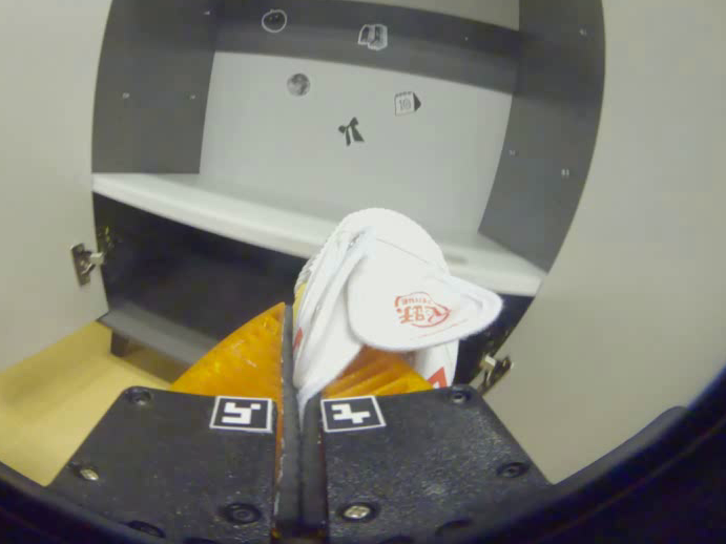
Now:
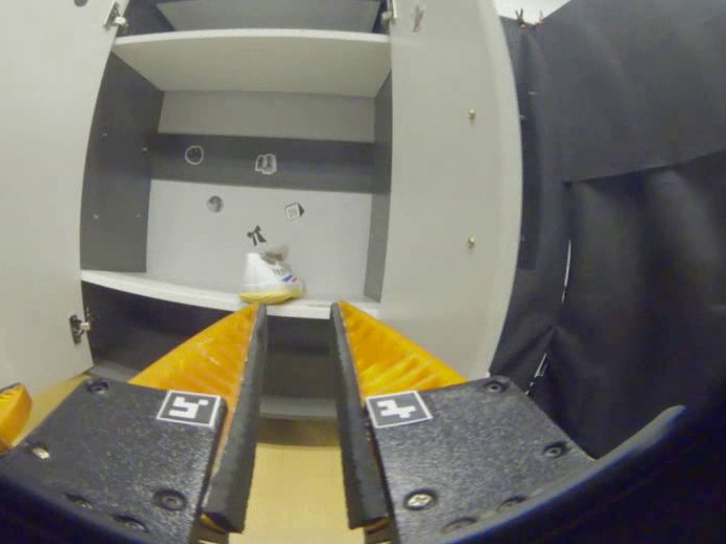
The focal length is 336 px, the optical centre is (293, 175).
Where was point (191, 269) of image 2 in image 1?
[262, 171]
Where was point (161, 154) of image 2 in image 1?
[229, 20]
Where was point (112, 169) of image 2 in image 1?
[158, 37]
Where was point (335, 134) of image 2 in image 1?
[468, 12]
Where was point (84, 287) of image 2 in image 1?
[98, 202]
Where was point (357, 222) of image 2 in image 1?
[489, 127]
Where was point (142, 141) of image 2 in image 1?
[204, 2]
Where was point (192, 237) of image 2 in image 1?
[266, 127]
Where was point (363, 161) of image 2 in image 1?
[502, 50]
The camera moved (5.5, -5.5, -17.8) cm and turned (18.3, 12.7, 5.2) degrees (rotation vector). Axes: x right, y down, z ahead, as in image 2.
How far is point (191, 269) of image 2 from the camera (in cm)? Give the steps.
Same point in image 1: (262, 171)
Lens distortion: too large to triangulate
Estimated depth: about 69.4 cm
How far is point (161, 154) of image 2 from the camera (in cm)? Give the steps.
Same point in image 1: (229, 20)
Lens distortion: too large to triangulate
Estimated depth: about 72.4 cm
